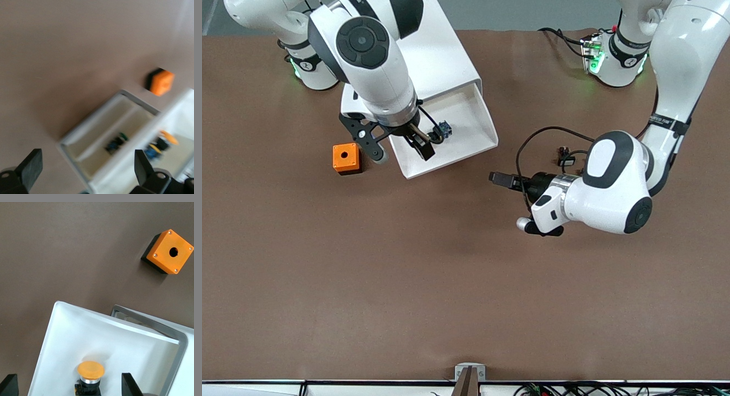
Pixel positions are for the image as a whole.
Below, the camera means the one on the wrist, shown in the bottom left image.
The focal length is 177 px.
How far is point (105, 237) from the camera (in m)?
0.442
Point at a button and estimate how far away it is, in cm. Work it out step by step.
Position in the image: (90, 369)
Edge pixels: (77, 370), (104, 370)
Size in the image = 104 - 77 = 27 px
Real size ~ 3.9 cm
Depth = focal length * real size / size in the image = 177 * 3.9 / 27 = 25.6 cm
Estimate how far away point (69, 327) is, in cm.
25.1
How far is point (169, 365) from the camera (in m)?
0.231
